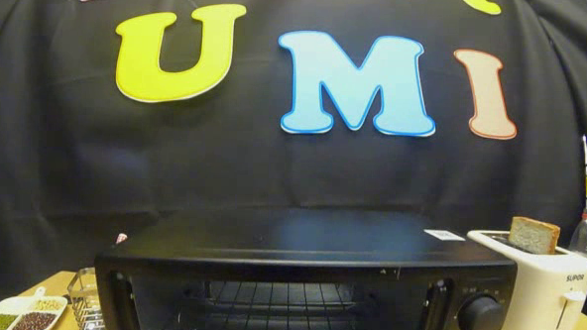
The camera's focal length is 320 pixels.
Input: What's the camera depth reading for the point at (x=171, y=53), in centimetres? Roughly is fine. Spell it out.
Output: sixty-three centimetres
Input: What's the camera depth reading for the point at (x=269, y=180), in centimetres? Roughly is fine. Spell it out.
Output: sixty-three centimetres
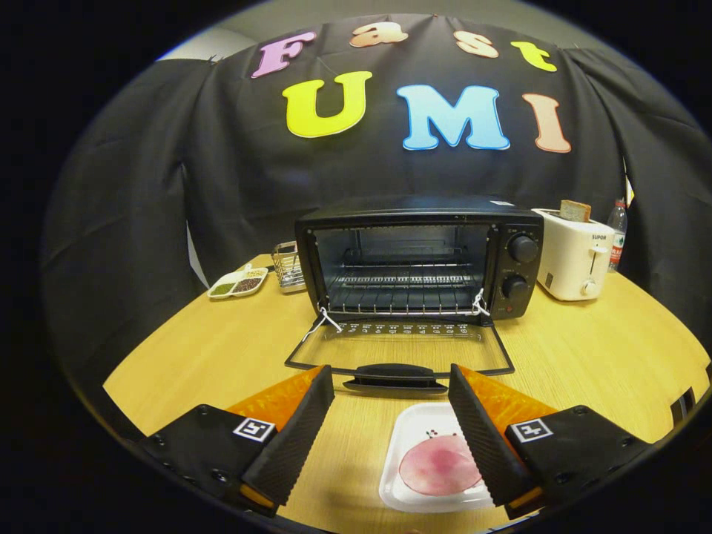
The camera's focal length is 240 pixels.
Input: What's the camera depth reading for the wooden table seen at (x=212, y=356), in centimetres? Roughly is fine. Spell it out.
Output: thirty-two centimetres
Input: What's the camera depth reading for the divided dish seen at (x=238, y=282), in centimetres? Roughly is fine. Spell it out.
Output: fifty-eight centimetres
